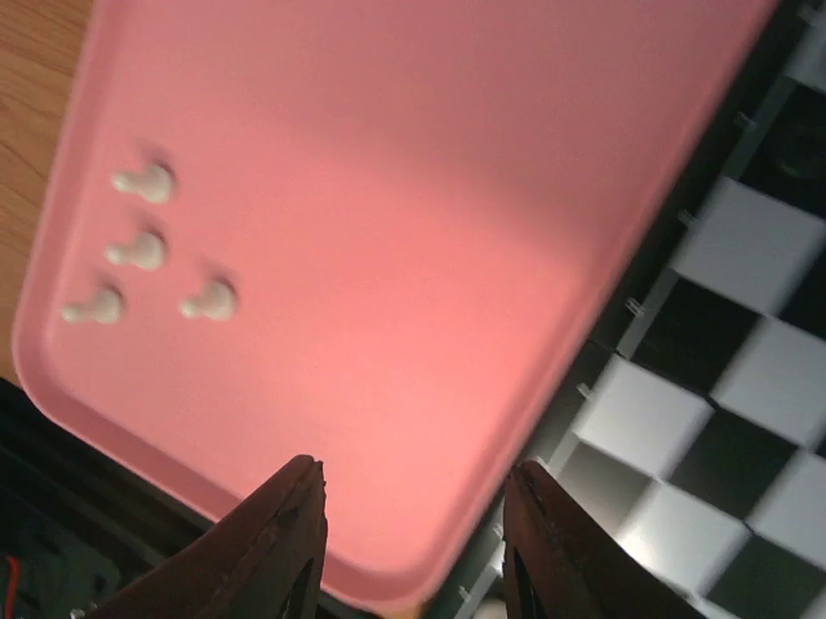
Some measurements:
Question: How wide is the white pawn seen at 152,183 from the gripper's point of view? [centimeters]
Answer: 2.1 centimeters

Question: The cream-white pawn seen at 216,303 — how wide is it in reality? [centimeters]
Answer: 1.4 centimeters

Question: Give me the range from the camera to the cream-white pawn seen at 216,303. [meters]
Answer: 0.212 meters

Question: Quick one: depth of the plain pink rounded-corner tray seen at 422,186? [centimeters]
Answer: 18.8 centimeters

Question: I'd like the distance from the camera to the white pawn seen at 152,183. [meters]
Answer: 0.206 meters

